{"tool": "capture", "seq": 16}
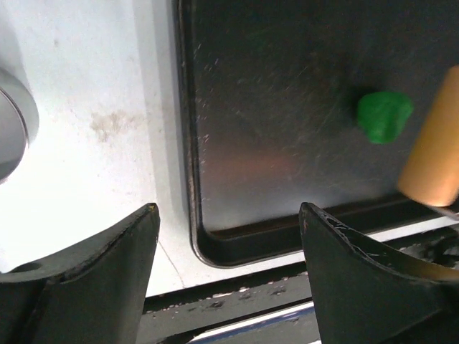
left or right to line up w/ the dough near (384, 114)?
The answer is right.
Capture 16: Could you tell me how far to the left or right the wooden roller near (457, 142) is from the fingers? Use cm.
About 15.5 centimeters to the right.
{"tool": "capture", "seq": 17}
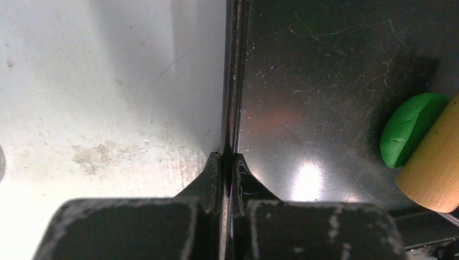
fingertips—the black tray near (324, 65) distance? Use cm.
The black tray near (324, 65) is 8.3 centimeters away.
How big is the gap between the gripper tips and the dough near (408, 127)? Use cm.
About 13.0 centimeters from the dough near (408, 127).
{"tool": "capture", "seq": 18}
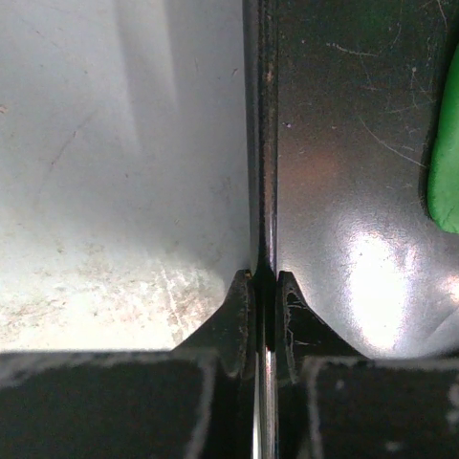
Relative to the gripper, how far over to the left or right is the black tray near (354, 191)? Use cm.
Roughly 3.2 centimeters to the right.
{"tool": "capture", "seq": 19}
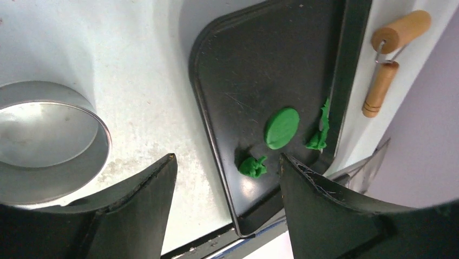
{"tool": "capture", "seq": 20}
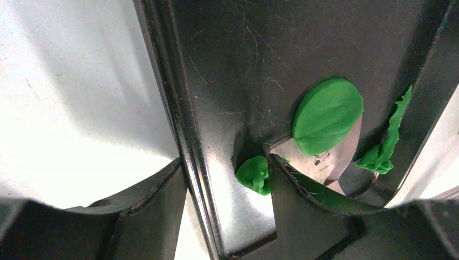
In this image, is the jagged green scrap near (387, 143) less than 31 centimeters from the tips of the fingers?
yes
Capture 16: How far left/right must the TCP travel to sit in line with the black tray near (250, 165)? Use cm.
1.7 centimeters to the right to line up with the black tray near (250, 165).
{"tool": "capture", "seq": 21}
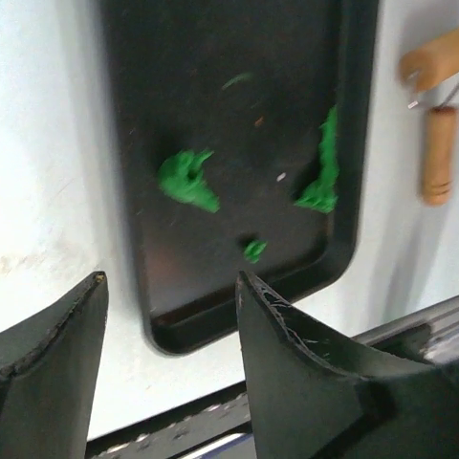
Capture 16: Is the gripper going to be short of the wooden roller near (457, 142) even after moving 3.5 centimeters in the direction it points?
yes
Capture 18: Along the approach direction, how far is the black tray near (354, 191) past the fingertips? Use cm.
Around 2.5 centimeters to go.
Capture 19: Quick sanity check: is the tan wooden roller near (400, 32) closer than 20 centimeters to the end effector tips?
no
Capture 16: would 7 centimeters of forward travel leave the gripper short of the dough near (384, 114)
yes
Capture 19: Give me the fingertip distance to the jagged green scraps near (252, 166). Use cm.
Roughly 15.3 centimeters.
